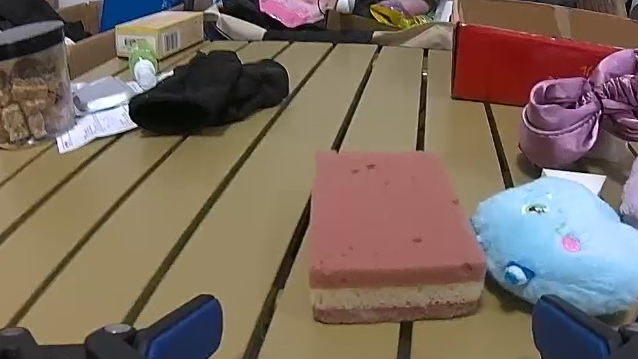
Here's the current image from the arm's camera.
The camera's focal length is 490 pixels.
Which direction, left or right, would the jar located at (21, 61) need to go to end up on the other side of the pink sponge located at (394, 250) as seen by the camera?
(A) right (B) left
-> (A) right
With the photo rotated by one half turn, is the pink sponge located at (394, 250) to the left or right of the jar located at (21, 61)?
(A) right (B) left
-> (B) left
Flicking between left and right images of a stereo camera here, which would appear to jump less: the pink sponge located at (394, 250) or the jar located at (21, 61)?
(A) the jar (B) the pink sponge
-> (A) the jar
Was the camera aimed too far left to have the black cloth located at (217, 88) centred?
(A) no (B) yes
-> (A) no
